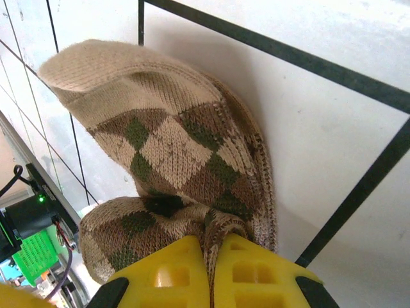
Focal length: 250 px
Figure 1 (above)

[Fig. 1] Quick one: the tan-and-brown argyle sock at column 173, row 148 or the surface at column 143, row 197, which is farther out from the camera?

That would be the surface at column 143, row 197.

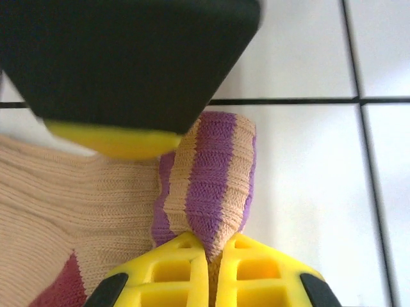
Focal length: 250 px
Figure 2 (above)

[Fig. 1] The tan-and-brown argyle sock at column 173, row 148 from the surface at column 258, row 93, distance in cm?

3.8 cm

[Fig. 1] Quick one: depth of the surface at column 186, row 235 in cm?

9.5 cm.

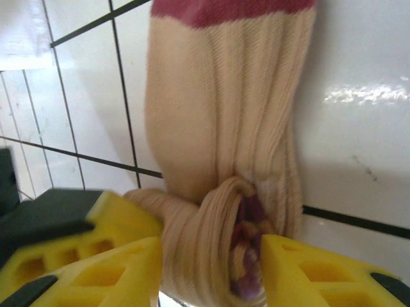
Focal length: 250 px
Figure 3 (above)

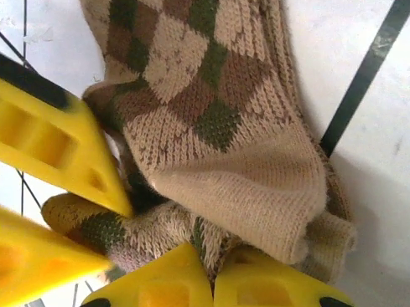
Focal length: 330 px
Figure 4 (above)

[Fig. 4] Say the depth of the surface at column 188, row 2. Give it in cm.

Maybe 9.4 cm.

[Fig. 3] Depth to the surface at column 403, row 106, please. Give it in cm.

Close to 7.4 cm.

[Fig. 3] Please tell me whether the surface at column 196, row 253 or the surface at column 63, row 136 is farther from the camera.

The surface at column 63, row 136 is the more distant one.

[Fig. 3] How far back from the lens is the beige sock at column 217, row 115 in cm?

About 10.3 cm.

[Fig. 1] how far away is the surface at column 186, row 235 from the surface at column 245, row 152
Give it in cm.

Approximately 3.9 cm.

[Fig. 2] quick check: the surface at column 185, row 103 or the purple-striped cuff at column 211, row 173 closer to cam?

The surface at column 185, row 103 is closer.

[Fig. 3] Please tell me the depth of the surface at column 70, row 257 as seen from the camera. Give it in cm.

It's roughly 9.6 cm from the lens.

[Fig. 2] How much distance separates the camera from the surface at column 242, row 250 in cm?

Roughly 7.7 cm from the viewpoint.

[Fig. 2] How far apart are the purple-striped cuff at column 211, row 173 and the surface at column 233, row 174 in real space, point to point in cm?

The distance is about 0.8 cm.

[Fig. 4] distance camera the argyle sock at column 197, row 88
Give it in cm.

Looks like 9.4 cm.

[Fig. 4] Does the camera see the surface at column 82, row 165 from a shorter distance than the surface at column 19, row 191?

yes

